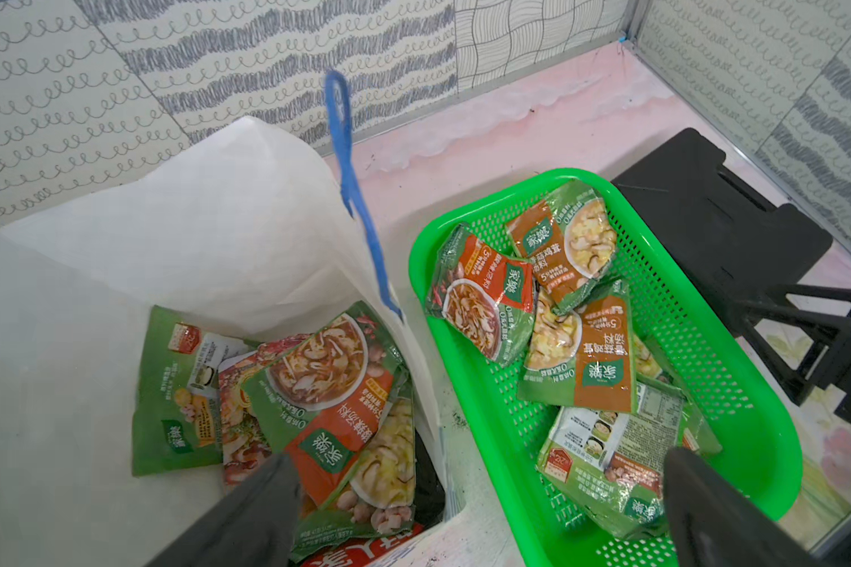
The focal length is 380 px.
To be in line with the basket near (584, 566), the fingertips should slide 0.090 metres to the right.
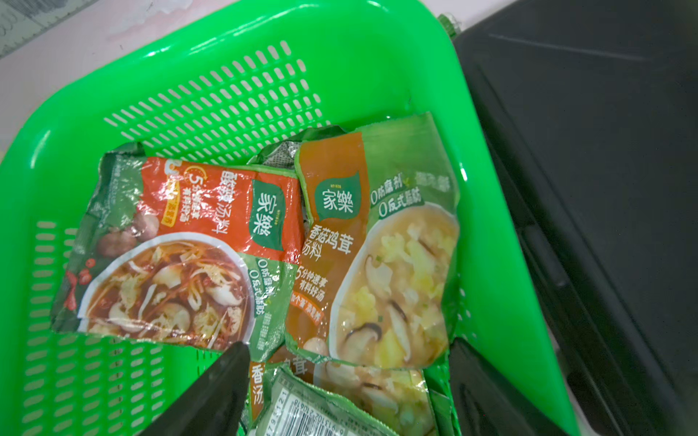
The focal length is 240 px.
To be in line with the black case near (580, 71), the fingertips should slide 0.108 metres to the right.
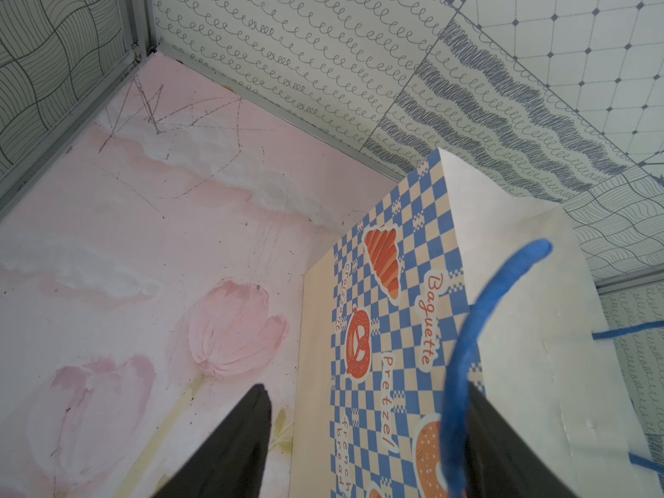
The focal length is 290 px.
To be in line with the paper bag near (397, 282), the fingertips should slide 0.027 metres to the right.
